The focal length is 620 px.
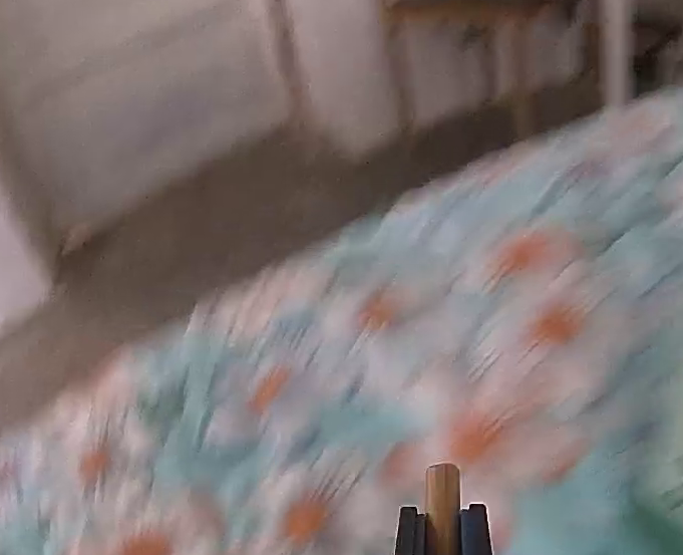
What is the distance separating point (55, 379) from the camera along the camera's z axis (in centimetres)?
120.2

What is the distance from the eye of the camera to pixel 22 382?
1.238 metres

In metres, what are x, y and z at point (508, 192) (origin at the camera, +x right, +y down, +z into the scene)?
(0.095, -0.051, 0.348)

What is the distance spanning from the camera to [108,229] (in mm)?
1659

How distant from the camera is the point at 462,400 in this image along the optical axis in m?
0.217

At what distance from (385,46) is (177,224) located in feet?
2.231

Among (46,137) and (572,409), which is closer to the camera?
(572,409)

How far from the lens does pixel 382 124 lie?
5.225 feet

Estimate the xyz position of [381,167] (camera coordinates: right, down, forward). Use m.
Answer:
(0.092, -0.270, 1.495)

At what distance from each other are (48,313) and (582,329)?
1454 millimetres

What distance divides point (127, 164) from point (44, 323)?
50.8 cm

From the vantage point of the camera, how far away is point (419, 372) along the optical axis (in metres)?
0.232

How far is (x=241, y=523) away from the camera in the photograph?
8.26 inches

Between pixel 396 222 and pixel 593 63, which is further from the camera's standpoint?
pixel 593 63

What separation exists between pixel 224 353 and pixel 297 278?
0.061m

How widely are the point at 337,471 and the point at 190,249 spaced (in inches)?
50.15

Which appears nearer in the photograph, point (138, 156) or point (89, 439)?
point (89, 439)

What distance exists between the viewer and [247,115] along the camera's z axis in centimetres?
177.4

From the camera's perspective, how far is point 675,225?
27.0 centimetres

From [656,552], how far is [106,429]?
238mm

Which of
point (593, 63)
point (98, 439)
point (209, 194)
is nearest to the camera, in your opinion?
point (98, 439)

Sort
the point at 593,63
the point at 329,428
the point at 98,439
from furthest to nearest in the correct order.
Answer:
the point at 593,63, the point at 98,439, the point at 329,428

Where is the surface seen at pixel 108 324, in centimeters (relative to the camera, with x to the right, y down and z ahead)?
(-51.5, 8.7, 129.3)
